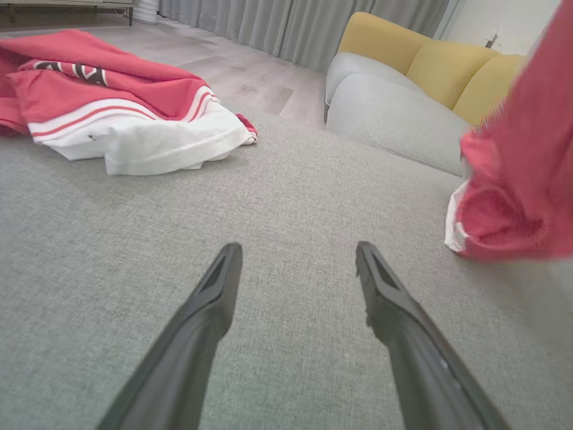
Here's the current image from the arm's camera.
In camera coordinates, point column 460, row 322 has a depth of 192 millimeters.
In camera coordinates, point column 428, row 24 has a depth of 3086 millimeters.
In camera coordinates, point column 159, row 107 has a depth of 271 millimeters.
In camera coordinates, point column 506, row 20 has a depth of 1832 millimeters.
In camera coordinates, point column 123, row 27 has a depth of 2345 millimeters.
In camera coordinates, point column 296, row 305 has a depth of 172 millimeters.
Point column 8, row 325 sits 130 millimeters from the camera.
